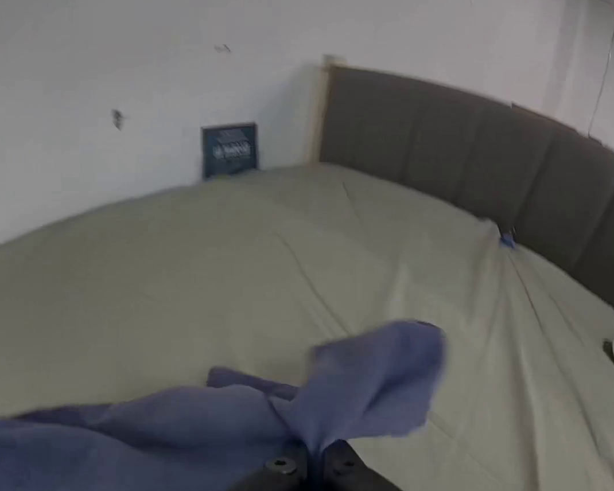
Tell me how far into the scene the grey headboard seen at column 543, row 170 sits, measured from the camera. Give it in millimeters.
542 mm
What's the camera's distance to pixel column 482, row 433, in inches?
9.3 in
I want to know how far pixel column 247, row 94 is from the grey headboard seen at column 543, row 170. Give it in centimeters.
71.2 cm
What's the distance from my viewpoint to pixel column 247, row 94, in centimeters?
80.0 cm
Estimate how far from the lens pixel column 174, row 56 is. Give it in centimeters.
67.2 cm
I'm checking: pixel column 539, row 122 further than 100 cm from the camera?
no
